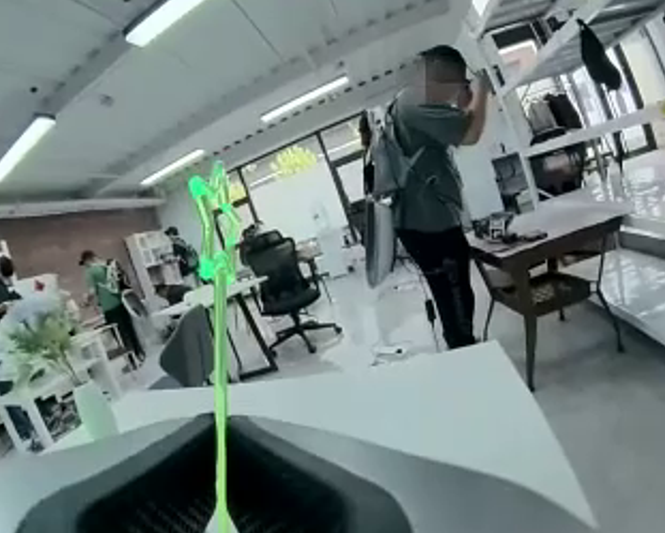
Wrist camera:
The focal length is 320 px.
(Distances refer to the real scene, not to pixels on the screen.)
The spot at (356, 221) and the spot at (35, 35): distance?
roughly 5.01 meters
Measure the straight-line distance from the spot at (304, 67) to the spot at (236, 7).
roughly 1.71 meters
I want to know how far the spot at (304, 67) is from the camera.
roughly 4.11 meters
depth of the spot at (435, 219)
roughly 1.53 meters
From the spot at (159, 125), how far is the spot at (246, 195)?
roughly 1.99 meters
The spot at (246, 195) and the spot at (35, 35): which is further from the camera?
the spot at (246, 195)
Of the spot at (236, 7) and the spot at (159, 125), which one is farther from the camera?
the spot at (159, 125)
